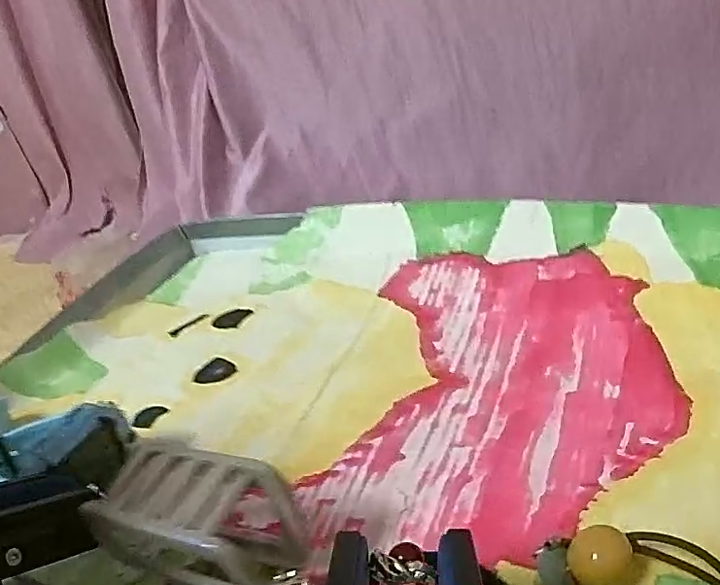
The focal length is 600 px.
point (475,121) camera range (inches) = 33.6
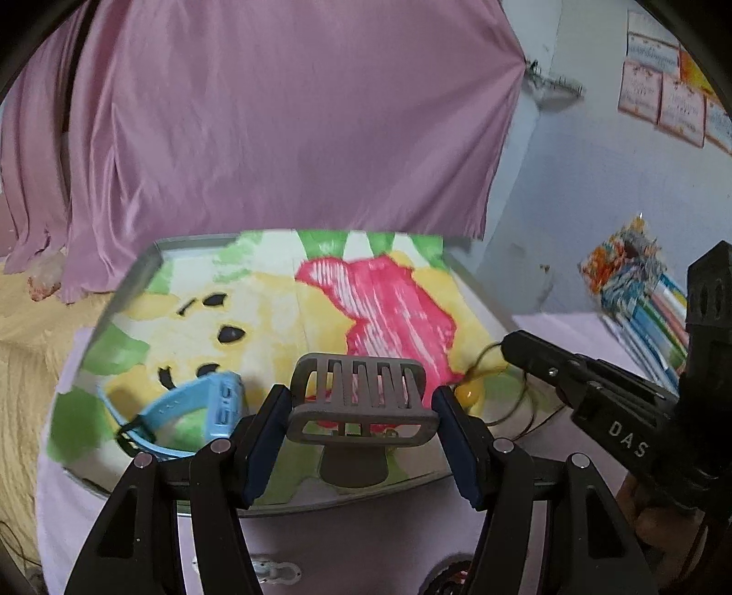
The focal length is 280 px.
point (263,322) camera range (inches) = 8.7
